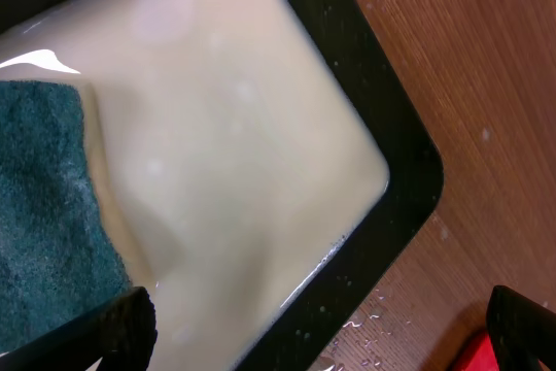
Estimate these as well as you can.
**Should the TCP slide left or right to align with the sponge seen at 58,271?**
Hmm, left.

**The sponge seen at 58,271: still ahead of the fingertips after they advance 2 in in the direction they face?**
no

